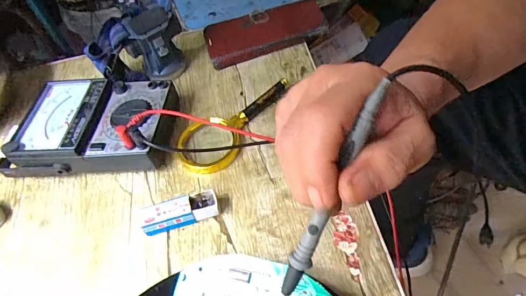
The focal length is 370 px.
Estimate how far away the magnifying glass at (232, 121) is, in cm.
42.3
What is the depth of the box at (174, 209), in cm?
36.1
